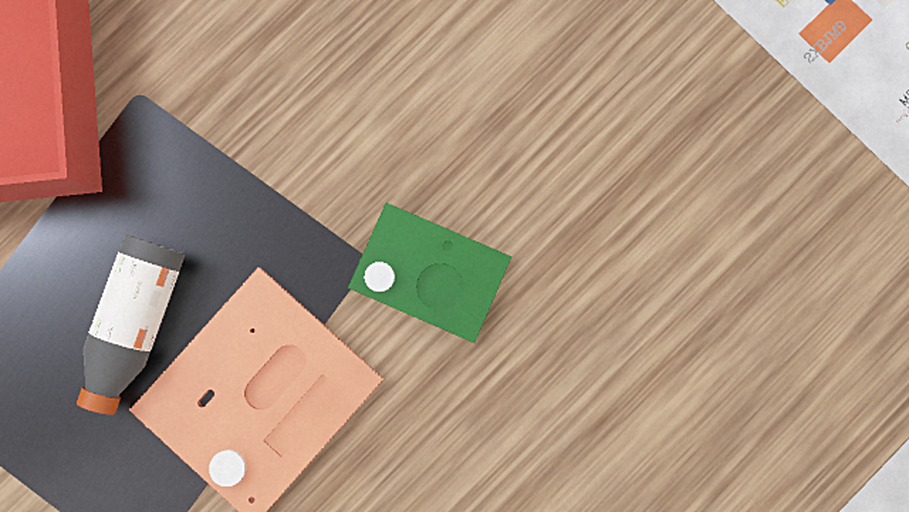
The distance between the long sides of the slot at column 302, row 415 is 0.8 inches.
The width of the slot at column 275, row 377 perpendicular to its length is 1.1 inches.
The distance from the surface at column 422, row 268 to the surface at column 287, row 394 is 5.9 inches.
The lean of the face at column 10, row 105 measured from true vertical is 90°.
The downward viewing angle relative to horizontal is 85°.
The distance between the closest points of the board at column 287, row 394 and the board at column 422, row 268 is 1.4 inches.
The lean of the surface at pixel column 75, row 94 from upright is 0°.
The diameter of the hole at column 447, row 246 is 0.3 inches.
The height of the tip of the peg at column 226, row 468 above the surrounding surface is 0.3 inches.
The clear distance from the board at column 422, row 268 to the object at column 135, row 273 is 5.2 inches.
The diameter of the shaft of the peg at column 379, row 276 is 0.9 inches.
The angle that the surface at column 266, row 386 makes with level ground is 0°.
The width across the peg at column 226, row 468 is 1.1 inches.
